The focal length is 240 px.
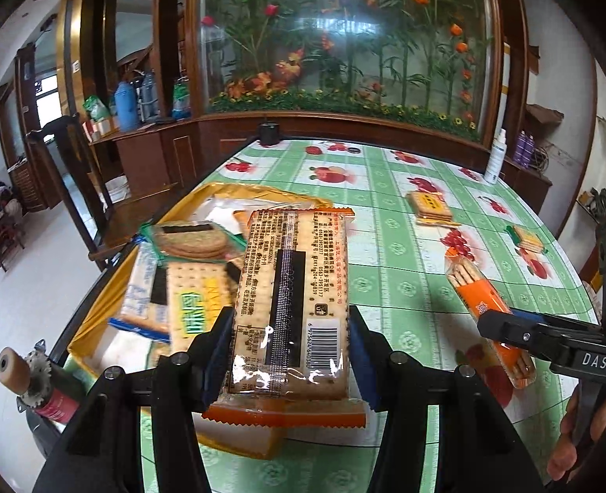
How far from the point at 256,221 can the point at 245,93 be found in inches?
53.44

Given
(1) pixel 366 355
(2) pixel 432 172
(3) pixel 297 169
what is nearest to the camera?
(1) pixel 366 355

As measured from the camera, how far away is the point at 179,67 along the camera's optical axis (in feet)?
3.589

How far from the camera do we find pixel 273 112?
1.162 meters

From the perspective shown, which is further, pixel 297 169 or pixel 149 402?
pixel 297 169

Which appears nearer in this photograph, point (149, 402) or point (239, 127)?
point (149, 402)

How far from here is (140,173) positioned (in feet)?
4.209

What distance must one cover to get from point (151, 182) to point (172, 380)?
64.77 inches

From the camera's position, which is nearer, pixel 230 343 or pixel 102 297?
pixel 230 343

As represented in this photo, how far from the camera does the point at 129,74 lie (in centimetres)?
111.6

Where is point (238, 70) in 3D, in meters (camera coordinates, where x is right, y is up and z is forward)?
(-0.347, 1.003, 1.076)

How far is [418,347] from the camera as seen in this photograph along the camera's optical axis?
191 millimetres

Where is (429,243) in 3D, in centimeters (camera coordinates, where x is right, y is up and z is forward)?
(17.8, 0.4, 30.9)

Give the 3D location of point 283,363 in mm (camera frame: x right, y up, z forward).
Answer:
(-8, -49, 93)

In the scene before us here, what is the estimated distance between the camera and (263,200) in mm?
332

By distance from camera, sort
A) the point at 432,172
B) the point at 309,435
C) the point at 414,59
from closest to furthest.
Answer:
the point at 309,435
the point at 432,172
the point at 414,59

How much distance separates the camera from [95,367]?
0.137 metres

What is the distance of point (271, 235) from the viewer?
0.131 metres

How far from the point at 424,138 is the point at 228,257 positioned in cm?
133.9

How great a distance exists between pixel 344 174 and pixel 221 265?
36.0 centimetres

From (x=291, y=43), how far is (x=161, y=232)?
4.276 ft

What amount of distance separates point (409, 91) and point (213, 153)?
1.226m

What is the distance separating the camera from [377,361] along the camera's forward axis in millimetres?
77
